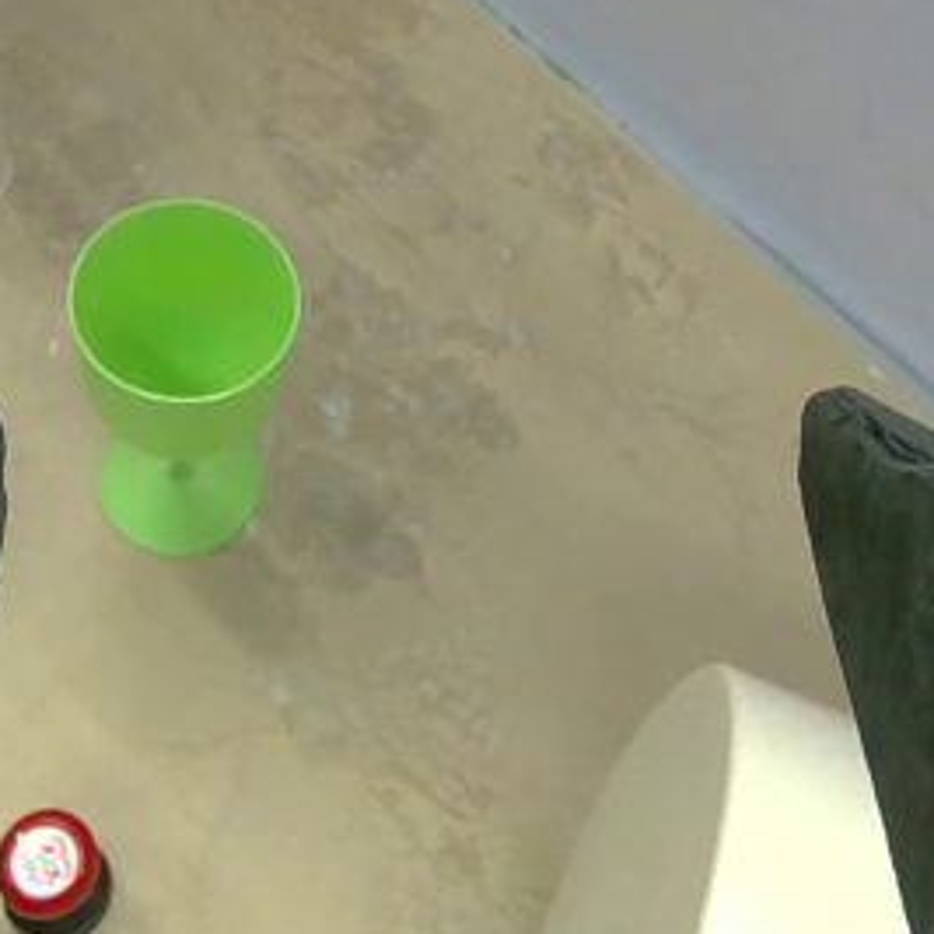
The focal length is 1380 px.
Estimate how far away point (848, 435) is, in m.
0.14
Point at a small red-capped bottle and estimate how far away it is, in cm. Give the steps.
Location: (50, 869)
Endpoints: (1, 895), (107, 859)
Span in pixels = sqrt((107 - 1)^2 + (895 - 859)^2) = 112 px
True span: about 3.7 cm
Distance = focal length * true span / span in pixels = 1380 * 3.7 / 112 = 45.6 cm
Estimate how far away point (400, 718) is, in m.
0.59
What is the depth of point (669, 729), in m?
0.45
